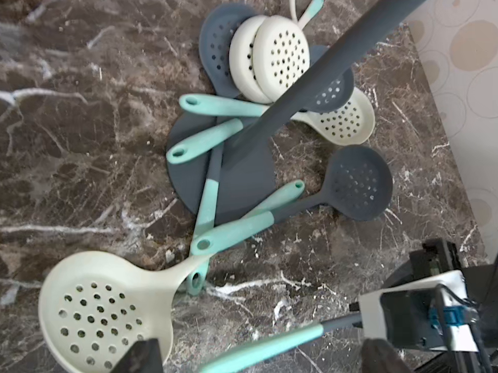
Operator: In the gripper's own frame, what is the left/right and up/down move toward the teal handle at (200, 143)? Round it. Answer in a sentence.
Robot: The in-plane displacement from the gripper axis to the teal handle at (200, 143) amounts to 6cm to the left and 6cm down.
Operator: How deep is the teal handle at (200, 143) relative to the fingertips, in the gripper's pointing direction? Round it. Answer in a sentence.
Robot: The approach-axis offset between the TCP and the teal handle at (200, 143) is 26cm.
